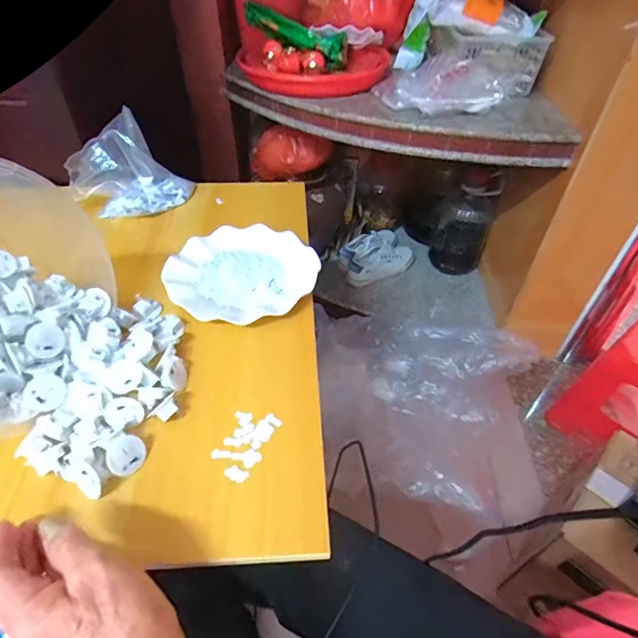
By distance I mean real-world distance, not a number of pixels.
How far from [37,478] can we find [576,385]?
1.010 m

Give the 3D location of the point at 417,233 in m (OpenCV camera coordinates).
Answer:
(0.343, -0.296, 1.470)

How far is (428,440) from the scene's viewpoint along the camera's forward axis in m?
0.850

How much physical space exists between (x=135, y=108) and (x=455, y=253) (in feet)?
3.248

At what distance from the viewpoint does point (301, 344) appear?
473mm

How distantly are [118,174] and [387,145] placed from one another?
0.526m

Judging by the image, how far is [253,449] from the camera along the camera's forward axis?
0.382 m

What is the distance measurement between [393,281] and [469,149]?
51.2 centimetres

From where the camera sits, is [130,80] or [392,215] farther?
[392,215]

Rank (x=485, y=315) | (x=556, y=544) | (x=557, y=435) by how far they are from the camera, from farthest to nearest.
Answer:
(x=485, y=315)
(x=557, y=435)
(x=556, y=544)

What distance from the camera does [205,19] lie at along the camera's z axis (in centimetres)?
101.5

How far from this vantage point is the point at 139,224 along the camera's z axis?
653 millimetres

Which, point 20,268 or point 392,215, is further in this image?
point 392,215

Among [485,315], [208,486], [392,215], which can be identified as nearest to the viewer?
[208,486]

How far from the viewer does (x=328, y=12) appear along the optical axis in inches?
43.46

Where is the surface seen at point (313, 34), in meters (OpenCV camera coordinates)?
(-0.013, -0.672, 1.000)

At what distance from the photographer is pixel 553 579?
2.098 feet

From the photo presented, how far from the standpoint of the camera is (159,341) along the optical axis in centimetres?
44.4

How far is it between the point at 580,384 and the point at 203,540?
0.912 meters

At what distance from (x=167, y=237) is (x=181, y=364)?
271mm

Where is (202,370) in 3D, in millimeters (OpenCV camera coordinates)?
(-123, 54, 447)

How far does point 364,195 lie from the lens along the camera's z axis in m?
1.477

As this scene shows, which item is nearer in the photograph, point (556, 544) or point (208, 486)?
point (208, 486)
